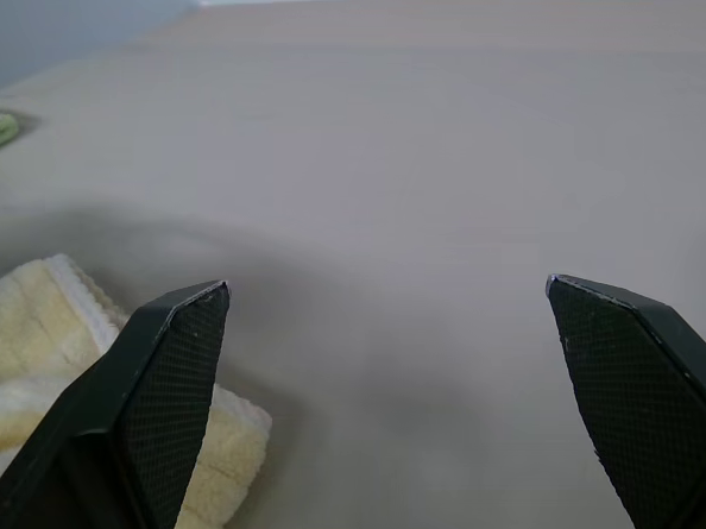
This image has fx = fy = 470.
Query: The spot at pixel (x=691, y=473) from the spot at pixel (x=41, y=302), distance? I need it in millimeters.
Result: 227 mm
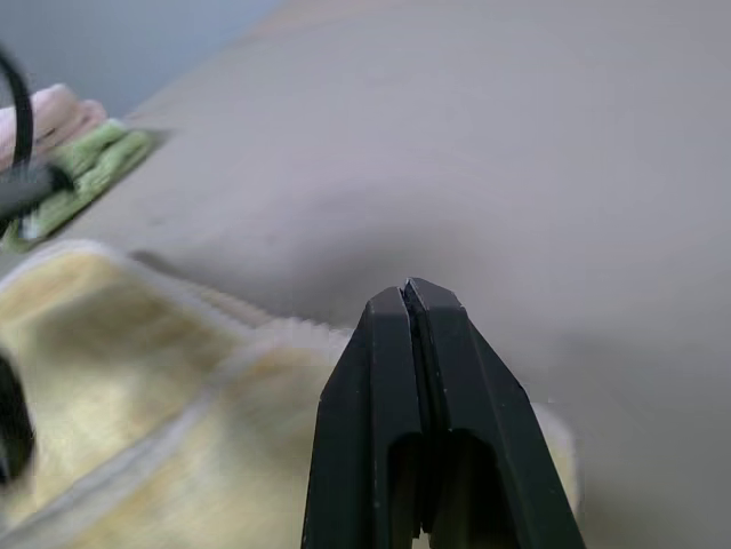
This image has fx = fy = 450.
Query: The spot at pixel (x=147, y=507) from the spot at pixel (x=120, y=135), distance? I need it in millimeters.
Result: 422 mm
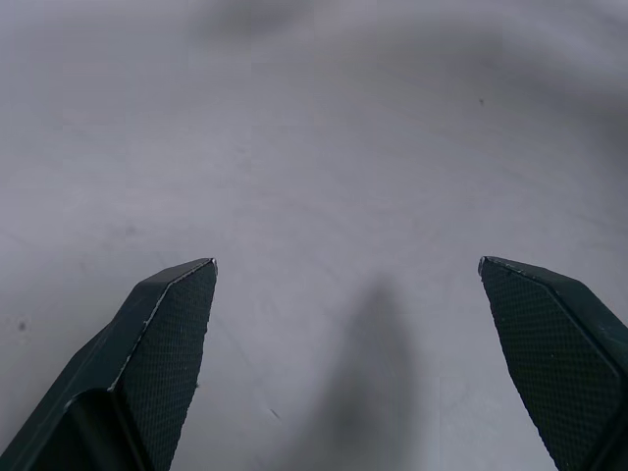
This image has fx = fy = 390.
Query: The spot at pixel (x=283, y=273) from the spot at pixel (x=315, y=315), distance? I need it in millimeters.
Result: 19 mm
